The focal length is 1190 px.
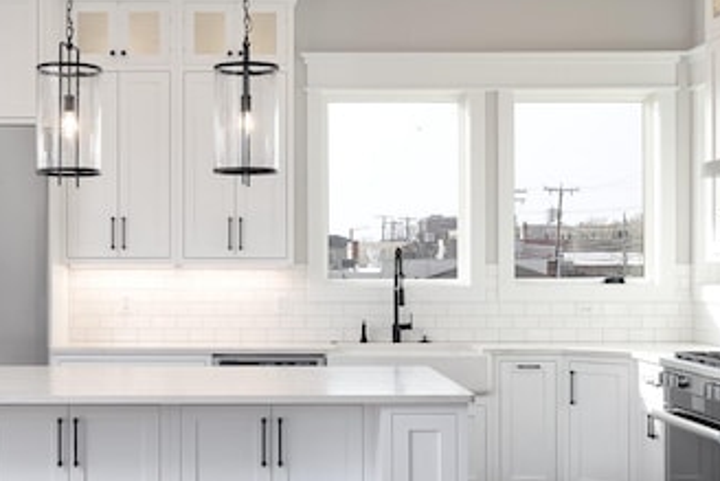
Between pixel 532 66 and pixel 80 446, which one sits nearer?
pixel 80 446

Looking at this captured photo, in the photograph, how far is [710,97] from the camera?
621 cm

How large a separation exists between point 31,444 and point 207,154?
2668 millimetres

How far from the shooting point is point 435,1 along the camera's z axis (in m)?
7.11

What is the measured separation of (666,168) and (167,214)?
9.51ft

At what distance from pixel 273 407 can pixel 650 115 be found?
3753 millimetres

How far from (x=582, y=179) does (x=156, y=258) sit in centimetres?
258

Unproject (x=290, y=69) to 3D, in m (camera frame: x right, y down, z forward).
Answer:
(-0.39, -0.96, 6.71)

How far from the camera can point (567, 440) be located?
6.54 metres

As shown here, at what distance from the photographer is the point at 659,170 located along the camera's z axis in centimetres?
713

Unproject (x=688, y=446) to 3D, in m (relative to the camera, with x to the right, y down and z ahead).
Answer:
(1.45, 0.92, 5.40)

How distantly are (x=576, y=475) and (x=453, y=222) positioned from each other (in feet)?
5.46

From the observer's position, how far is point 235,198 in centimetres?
668

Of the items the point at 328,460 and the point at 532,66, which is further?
the point at 532,66

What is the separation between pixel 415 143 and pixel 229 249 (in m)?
1.35

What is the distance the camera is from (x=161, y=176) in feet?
21.8

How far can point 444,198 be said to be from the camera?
23.8 feet

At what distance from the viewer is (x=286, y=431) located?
4.39 m

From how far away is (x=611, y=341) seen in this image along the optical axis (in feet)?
23.2

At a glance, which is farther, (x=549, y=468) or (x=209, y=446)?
(x=549, y=468)

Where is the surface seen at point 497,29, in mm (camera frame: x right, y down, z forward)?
(802, -1238, 7131)
